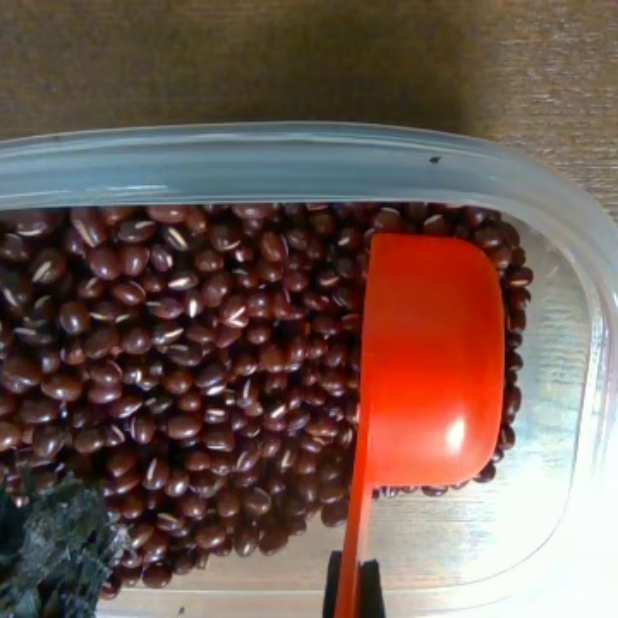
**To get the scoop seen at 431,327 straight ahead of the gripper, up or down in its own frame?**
up

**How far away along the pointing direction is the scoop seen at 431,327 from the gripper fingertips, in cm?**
2.8 cm

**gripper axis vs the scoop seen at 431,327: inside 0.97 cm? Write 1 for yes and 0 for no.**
0

